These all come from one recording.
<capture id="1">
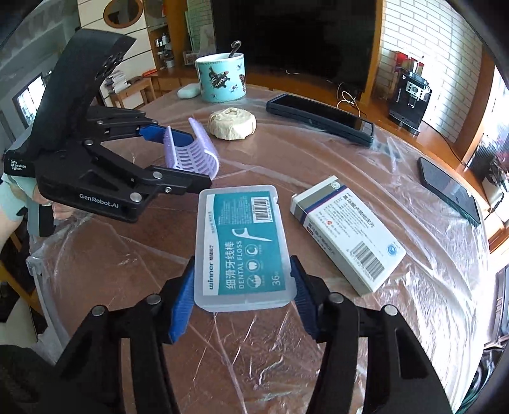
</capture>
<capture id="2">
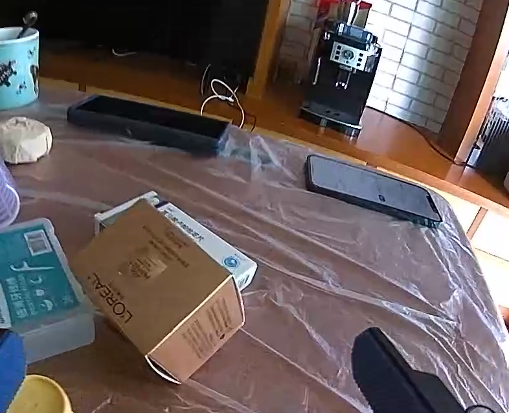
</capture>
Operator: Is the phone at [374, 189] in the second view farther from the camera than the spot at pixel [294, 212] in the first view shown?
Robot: Yes.
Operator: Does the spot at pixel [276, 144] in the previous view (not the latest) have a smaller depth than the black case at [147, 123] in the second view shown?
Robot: Yes.
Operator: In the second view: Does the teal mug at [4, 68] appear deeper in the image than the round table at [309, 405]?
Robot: Yes.
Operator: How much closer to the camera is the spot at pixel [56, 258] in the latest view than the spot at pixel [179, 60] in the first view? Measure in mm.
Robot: 1490 millimeters.
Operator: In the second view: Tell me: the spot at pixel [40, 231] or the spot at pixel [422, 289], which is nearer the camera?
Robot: The spot at pixel [40, 231].
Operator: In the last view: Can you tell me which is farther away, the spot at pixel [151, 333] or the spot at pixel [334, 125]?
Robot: The spot at pixel [334, 125].
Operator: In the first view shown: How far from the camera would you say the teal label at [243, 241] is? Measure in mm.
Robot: 109 millimeters.
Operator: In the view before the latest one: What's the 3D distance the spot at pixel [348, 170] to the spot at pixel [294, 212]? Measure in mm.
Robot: 88 millimeters.
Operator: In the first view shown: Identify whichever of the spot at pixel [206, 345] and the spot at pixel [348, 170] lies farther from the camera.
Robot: The spot at pixel [348, 170].
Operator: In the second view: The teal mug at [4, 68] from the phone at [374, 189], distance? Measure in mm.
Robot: 395 millimeters.
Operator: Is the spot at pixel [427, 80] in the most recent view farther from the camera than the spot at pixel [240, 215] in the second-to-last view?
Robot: Yes.
